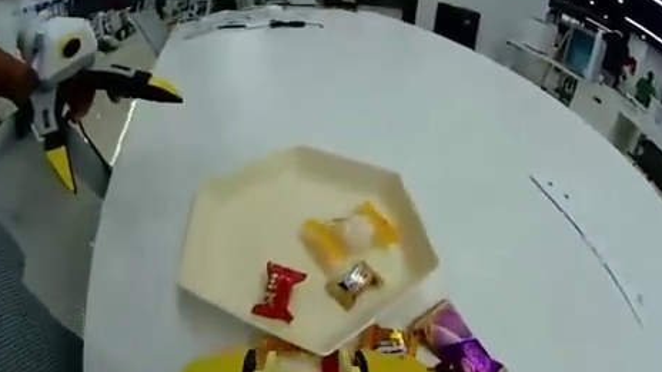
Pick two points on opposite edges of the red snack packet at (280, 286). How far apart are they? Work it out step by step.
Physical span ≈ 3.9 cm
Edge pixels: (271, 316), (287, 268)
Apparent span = sqrt((287 - 271)^2 + (316 - 268)^2) = 51 px
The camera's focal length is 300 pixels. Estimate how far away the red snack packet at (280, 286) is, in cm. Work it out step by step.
Depth = focal length * physical span / apparent span = 300 * 3.9 / 51 = 22.9 cm
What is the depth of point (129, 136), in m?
0.418
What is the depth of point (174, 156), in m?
0.373
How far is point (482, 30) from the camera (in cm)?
198.0
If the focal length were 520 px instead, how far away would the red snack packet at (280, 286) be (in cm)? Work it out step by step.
Depth = focal length * physical span / apparent span = 520 * 3.9 / 51 = 39.8 cm
